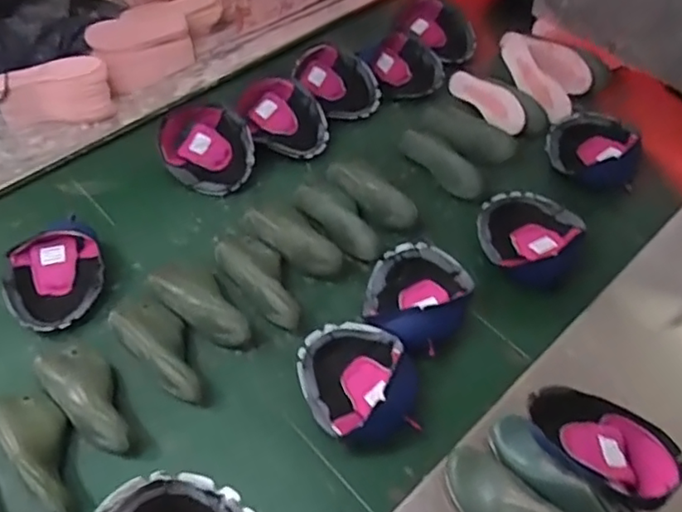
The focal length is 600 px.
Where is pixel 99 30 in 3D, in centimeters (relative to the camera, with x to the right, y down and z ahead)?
(-46.0, -42.9, 113.6)

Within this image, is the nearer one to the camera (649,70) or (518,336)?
(518,336)

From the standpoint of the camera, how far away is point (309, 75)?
112.1 cm

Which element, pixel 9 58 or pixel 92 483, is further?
pixel 9 58

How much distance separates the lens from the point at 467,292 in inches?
33.09

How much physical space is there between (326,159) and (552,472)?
624 millimetres

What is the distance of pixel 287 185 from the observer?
1.02 m

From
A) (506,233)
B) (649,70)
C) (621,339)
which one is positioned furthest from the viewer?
(649,70)

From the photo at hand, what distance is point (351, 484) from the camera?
2.358ft

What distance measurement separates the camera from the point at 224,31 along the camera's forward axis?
122.5 cm

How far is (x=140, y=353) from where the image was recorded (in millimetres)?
797

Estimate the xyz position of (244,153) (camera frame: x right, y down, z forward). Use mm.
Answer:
(-166, -176, 1025)

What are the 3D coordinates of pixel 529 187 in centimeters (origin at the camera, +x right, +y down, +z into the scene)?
(33.6, -12.3, 106.8)

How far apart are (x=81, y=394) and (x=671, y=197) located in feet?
3.21

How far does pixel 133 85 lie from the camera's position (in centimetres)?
109.8

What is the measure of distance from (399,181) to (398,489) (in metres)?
0.52

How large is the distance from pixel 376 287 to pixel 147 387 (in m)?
0.35

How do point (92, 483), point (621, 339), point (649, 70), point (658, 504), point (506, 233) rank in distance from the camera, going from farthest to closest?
point (649, 70) → point (506, 233) → point (621, 339) → point (92, 483) → point (658, 504)

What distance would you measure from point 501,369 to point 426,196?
344mm

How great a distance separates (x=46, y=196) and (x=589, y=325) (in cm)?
87.0

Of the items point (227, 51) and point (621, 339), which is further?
point (227, 51)

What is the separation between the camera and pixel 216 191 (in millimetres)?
1002

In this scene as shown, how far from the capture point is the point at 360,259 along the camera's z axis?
0.93 metres
